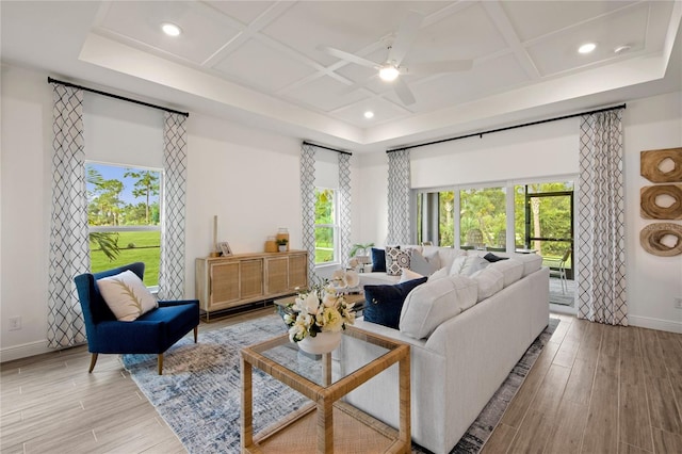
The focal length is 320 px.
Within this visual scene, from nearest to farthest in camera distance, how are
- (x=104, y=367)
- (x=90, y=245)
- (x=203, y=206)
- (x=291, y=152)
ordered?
1. (x=104, y=367)
2. (x=90, y=245)
3. (x=203, y=206)
4. (x=291, y=152)

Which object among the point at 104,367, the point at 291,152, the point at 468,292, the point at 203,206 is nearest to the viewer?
the point at 468,292

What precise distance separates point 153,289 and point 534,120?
224 inches

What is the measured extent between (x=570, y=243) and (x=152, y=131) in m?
5.80

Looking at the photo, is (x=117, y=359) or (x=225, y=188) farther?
(x=225, y=188)

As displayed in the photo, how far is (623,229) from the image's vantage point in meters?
3.95

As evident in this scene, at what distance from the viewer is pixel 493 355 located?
2.24m

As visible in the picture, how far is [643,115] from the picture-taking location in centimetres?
388

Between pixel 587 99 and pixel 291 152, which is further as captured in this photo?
pixel 291 152

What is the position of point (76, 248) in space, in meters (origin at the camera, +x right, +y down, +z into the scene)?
(-2.77, 0.23, 3.33)

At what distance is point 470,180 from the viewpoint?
5316 millimetres

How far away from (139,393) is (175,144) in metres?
2.90

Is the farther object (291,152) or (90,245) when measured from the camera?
(291,152)

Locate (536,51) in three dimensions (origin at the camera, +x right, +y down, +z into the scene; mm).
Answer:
(2036, -1825, 3307)

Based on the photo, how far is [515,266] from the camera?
2.96 m

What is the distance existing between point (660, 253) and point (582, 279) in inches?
32.8

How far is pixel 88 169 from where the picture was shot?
360 centimetres

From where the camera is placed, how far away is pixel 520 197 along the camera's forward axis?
16.1 feet

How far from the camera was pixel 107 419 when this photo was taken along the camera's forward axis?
2111mm

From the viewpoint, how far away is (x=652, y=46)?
3186mm

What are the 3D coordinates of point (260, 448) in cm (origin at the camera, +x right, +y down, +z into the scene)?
(-43, 118, 169)

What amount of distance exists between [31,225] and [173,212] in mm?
1300

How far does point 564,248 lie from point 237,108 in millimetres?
4942
